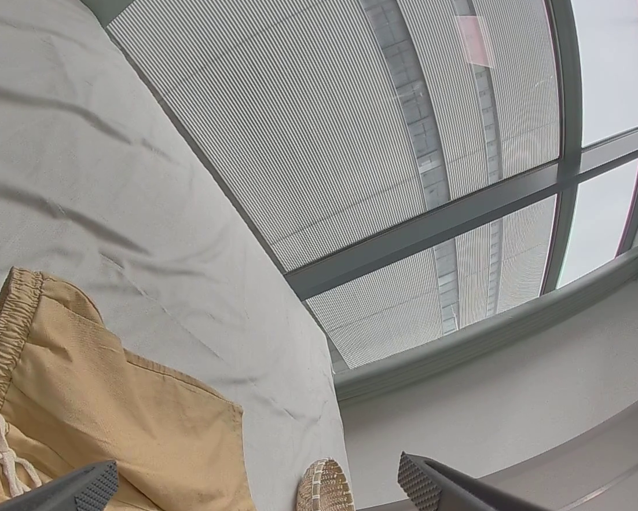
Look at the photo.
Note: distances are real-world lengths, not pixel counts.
- distance between the point at column 4, row 411 and the point at column 294, row 163: 121.9cm
- range to the point at column 169, row 342: 41.6cm
- the point at column 120, row 251 depth: 39.2cm
- closer one (the point at column 451, row 350, the point at column 294, row 163): the point at column 294, row 163
